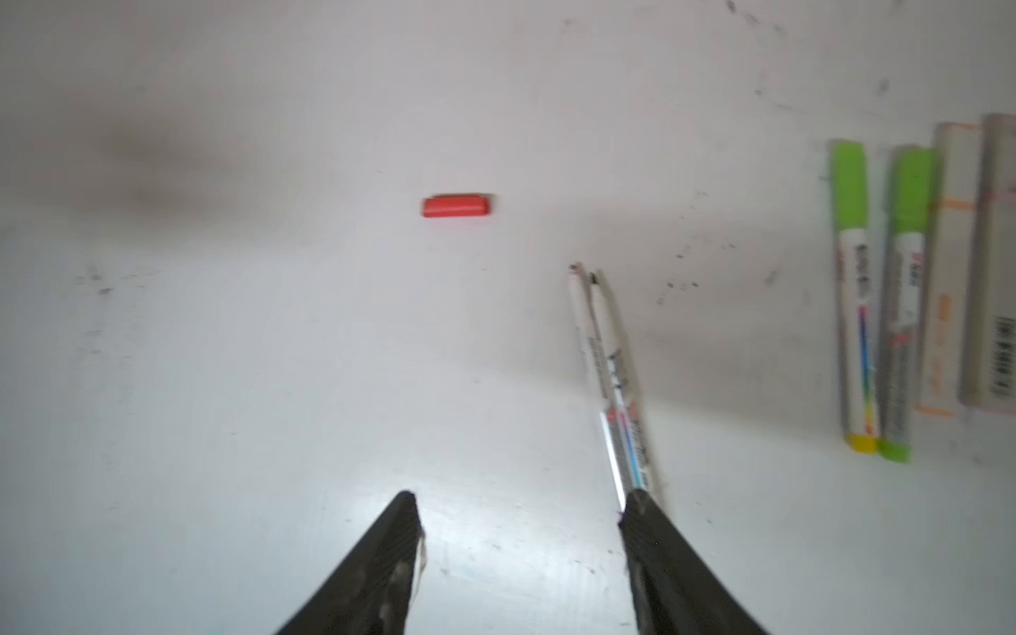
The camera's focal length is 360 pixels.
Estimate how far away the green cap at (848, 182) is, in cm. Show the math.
Real size ~ 4.2 cm
Edge pixels: (847, 141), (851, 228)
Apparent size = sqrt((851 - 847)**2 + (228 - 141)**2) = 87 px
Depth = focal length * real size / apparent size = 360 * 4.2 / 87 = 17.4 cm
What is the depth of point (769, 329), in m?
0.18
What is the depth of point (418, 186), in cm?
23.9
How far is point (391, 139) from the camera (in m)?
0.25
